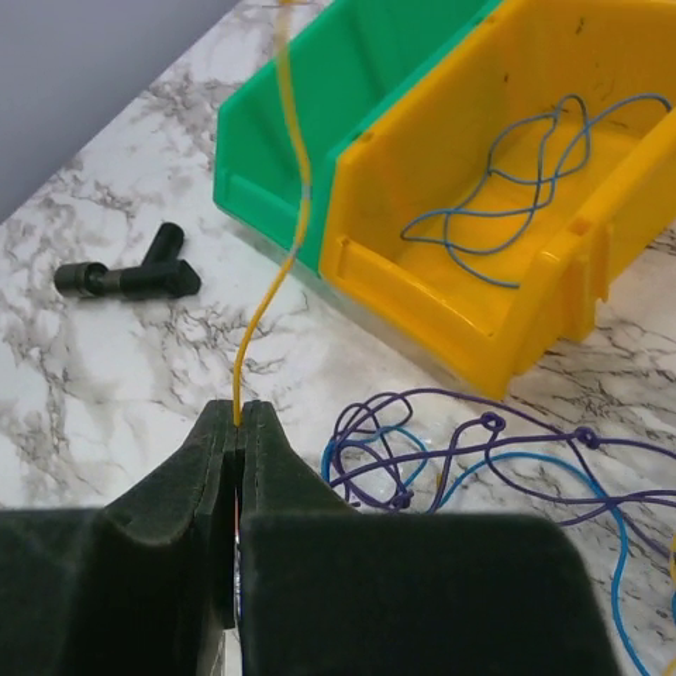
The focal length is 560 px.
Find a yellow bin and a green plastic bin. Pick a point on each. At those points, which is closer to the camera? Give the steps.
Yellow bin: at (535, 52), depth ~ 28.6 cm
Green plastic bin: at (366, 49), depth ~ 37.7 cm
Comparison: 28.6 < 37.7
Closer to the camera: yellow bin
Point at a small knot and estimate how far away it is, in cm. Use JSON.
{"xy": [586, 435], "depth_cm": 23.0}
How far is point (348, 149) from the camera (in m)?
0.269
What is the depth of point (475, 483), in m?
0.240
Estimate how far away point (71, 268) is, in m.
0.427
